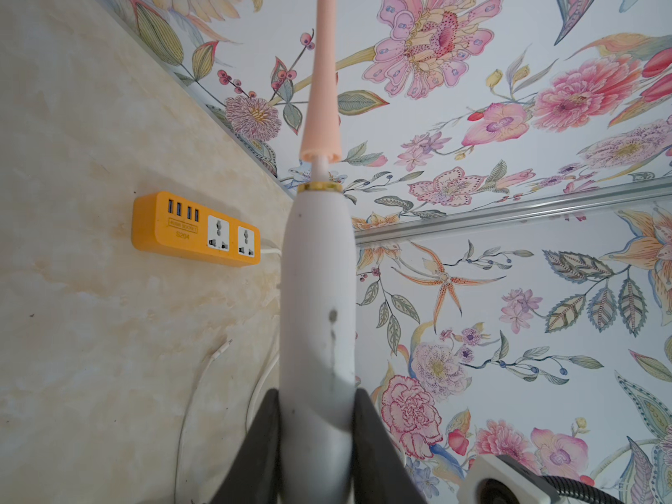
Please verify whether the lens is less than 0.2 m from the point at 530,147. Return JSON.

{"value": false}

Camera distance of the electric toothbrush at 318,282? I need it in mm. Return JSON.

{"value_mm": 71}

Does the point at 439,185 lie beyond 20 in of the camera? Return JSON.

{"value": true}

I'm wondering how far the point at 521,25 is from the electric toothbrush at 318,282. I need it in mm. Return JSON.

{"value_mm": 407}

